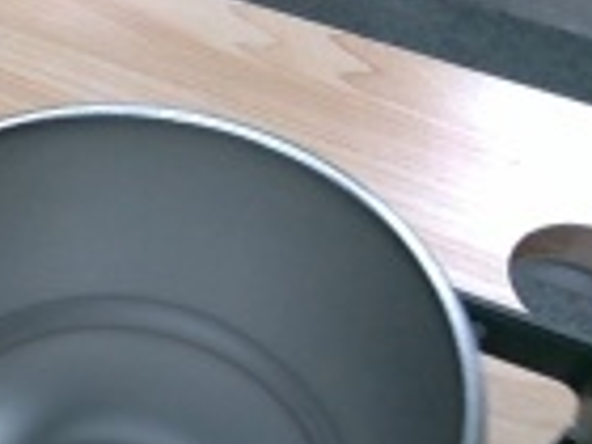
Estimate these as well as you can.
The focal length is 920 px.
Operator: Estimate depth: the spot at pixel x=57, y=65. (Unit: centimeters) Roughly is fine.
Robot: ~33 centimeters
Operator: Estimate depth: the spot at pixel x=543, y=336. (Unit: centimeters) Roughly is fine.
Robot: ~14 centimeters
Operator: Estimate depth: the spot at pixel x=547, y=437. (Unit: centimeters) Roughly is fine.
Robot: ~26 centimeters
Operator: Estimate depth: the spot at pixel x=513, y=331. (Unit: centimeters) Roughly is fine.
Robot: ~14 centimeters
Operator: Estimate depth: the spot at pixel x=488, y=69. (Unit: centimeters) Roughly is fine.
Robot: ~156 centimeters
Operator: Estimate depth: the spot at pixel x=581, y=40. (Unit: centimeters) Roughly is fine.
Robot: ~165 centimeters
